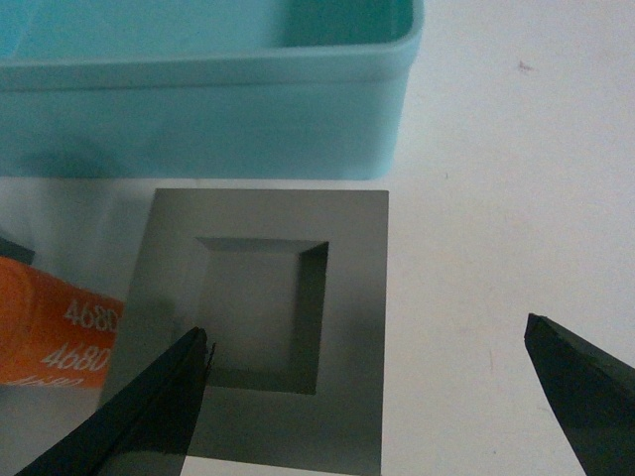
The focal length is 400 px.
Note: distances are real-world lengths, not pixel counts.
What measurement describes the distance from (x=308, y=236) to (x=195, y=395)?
0.07m

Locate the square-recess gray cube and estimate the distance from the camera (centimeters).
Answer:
(260, 298), 14.2 centimeters

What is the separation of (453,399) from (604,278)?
0.10 metres

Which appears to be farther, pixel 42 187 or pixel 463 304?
pixel 42 187

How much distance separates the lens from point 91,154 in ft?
0.76

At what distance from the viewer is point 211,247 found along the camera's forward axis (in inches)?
5.92

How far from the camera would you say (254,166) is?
230mm

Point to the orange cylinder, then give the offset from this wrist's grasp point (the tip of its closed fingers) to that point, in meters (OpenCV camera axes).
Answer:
(55, 332), offset (-0.107, 0.012, 0.047)

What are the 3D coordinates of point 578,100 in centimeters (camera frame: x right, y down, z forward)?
(16.5, -9.0, 24.8)

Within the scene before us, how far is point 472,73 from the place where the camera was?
0.870 feet

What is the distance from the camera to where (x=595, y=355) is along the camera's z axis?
0.268 ft

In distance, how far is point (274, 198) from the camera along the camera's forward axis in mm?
147

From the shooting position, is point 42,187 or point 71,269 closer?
point 71,269

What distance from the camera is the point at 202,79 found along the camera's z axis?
15.7 centimetres

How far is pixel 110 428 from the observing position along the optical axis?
67 mm

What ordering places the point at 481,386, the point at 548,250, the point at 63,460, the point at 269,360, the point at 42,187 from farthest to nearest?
the point at 42,187, the point at 548,250, the point at 481,386, the point at 269,360, the point at 63,460

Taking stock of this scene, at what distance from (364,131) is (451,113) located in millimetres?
100

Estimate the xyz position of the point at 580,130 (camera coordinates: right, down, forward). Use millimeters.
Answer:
(161, -69, 240)

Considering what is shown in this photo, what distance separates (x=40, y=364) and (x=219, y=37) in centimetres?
26.2
